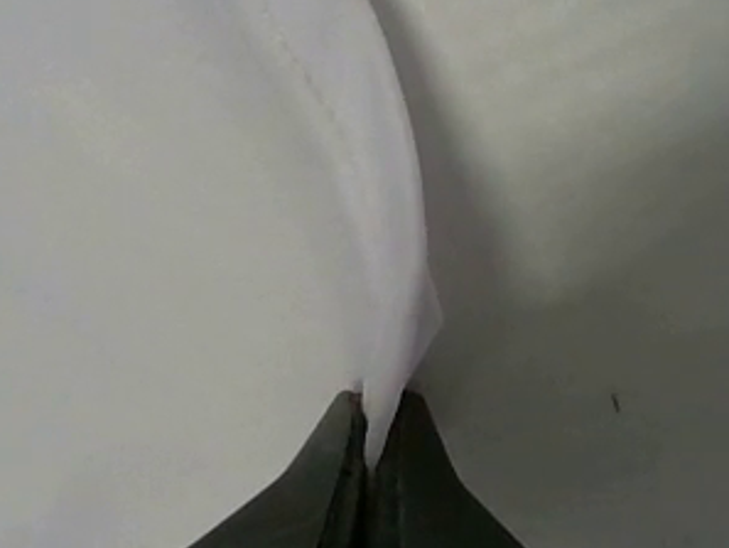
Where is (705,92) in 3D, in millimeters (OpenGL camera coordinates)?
(40, 21, -112)

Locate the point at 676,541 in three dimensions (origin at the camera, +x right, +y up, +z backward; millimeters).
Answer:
(48, -41, -143)

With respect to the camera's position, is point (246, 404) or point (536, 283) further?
point (246, 404)

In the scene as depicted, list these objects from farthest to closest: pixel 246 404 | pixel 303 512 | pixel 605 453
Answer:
pixel 246 404
pixel 605 453
pixel 303 512

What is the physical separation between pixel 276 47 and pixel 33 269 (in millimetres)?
63

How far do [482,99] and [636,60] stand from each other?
2.0 centimetres

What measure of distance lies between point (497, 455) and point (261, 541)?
68 mm

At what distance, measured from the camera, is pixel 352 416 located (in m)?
0.128

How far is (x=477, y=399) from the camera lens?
144mm

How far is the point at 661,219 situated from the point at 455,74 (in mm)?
32

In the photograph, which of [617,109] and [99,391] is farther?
[99,391]

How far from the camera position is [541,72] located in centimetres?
11.8

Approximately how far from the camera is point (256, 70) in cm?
13.2

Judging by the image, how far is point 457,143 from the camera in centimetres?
12.6

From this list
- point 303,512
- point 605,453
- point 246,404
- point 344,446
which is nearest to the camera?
point 303,512

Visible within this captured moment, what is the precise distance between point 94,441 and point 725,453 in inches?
4.38

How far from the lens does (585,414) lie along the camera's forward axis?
0.138 metres

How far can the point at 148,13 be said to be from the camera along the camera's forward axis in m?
0.134

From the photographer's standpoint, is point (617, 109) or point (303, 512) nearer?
point (303, 512)

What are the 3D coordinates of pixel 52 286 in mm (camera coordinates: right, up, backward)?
(-52, -2, -164)

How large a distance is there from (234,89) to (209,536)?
2.66 inches

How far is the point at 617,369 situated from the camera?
0.133m

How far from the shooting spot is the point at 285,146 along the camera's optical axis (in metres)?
0.136
